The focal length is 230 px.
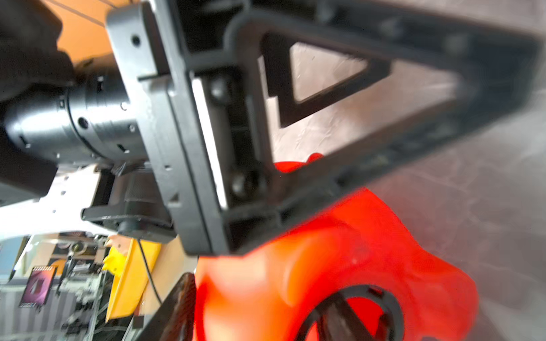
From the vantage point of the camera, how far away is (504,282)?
0.103 metres

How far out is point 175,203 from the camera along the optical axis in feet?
0.181

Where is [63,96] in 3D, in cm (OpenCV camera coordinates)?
(-9.9, -3.2, 9.7)

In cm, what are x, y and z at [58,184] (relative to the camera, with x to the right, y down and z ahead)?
(-21.3, 1.3, 20.8)

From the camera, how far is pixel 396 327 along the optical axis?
8.6 cm

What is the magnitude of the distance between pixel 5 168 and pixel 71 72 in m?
0.063

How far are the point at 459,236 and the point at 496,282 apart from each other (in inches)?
0.76

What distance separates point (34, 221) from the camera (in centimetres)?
19.9

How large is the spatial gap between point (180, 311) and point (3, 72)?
0.350ft

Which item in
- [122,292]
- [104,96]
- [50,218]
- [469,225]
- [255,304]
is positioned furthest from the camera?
[122,292]

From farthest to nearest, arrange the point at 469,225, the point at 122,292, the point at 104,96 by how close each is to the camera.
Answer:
the point at 122,292 → the point at 469,225 → the point at 104,96

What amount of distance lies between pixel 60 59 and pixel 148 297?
2.061 feet

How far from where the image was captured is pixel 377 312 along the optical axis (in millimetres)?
89

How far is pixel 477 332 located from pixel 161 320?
0.129 m

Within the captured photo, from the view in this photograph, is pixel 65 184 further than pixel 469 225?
Yes

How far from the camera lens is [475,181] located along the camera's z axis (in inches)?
4.54

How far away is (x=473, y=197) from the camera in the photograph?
115mm

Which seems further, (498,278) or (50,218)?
(50,218)

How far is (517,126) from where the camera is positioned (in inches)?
4.23

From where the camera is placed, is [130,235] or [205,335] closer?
[205,335]

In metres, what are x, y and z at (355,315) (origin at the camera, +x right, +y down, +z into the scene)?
(0.025, 0.041, 0.074)

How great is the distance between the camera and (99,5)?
356mm

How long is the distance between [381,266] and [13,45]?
6.06 inches
